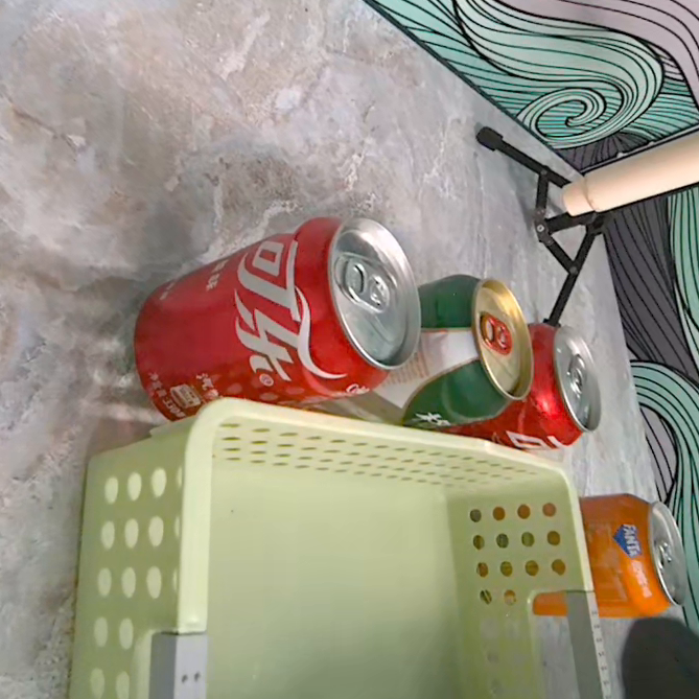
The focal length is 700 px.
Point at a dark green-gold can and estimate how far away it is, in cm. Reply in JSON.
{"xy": [467, 372], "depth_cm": 31.1}
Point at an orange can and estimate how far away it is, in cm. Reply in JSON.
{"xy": [627, 525], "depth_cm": 40.4}
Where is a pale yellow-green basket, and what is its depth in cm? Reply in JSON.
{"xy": [307, 695], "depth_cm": 32.8}
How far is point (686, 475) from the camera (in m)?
0.809
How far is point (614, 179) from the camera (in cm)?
55.7
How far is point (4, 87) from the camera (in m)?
0.300
